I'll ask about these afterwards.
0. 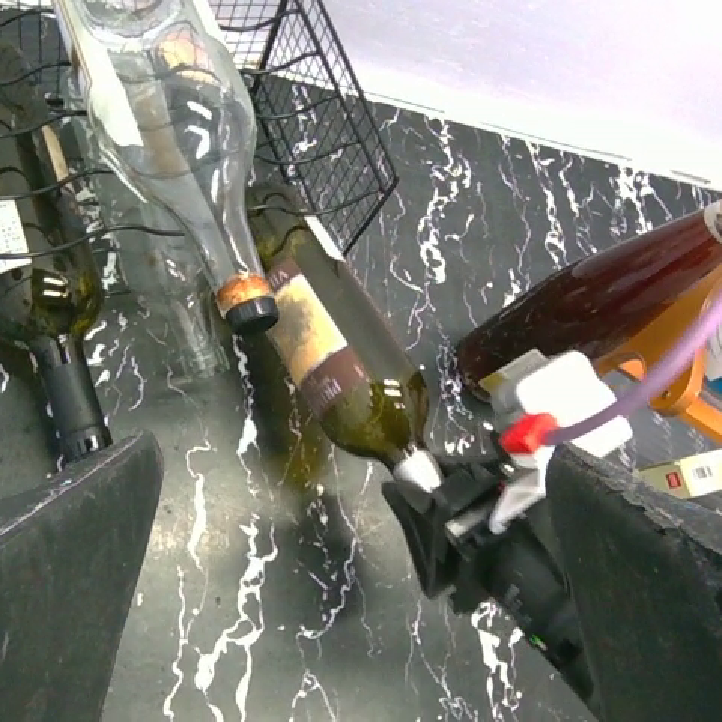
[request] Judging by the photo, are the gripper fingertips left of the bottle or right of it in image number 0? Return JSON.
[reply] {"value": "left"}
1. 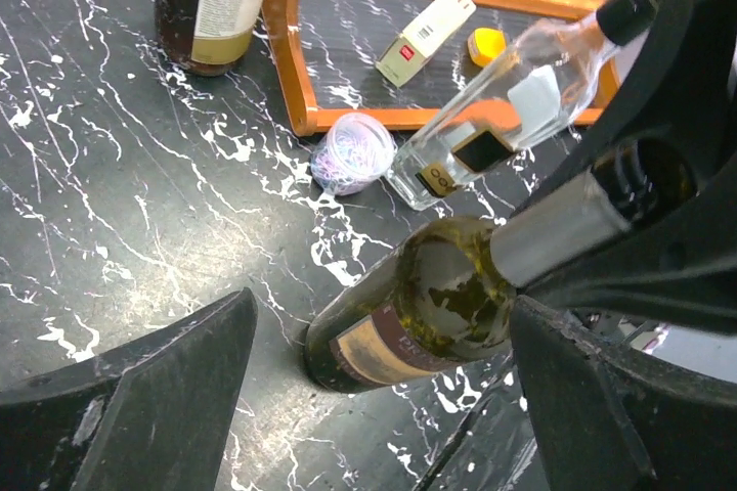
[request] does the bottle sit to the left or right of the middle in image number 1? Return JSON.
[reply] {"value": "right"}
